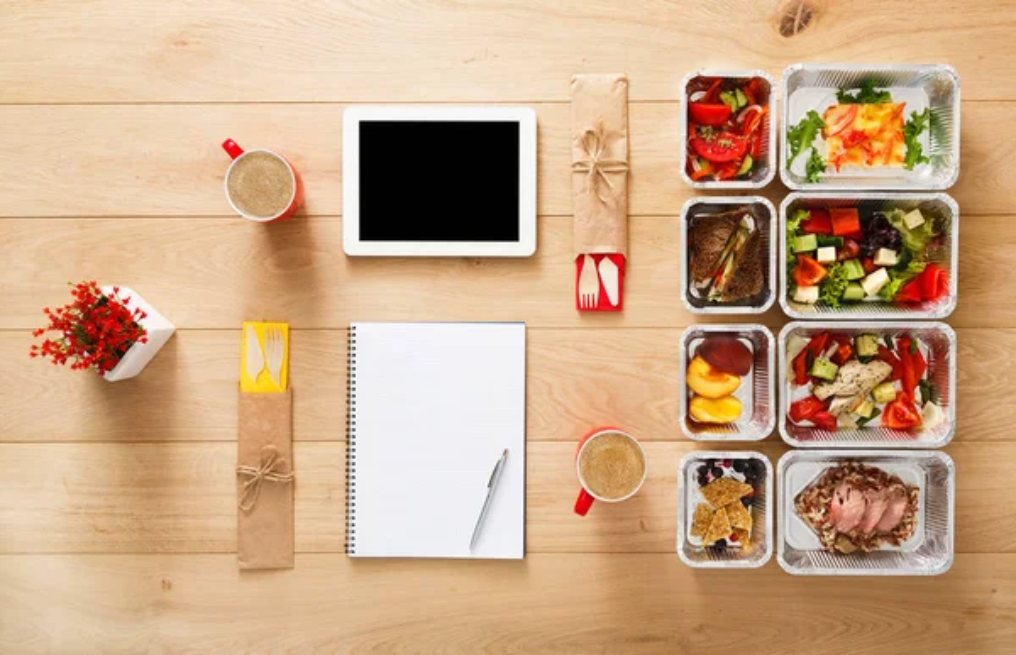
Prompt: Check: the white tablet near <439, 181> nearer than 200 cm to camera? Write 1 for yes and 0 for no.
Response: 1

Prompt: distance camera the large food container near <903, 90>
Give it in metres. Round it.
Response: 0.99

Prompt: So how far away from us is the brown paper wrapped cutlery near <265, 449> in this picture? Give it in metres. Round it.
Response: 1.01

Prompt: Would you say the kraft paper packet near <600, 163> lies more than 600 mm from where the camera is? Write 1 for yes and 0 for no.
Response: 1

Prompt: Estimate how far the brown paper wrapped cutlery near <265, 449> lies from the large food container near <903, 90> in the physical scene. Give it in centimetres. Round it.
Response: 92

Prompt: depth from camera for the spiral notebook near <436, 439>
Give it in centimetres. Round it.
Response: 101

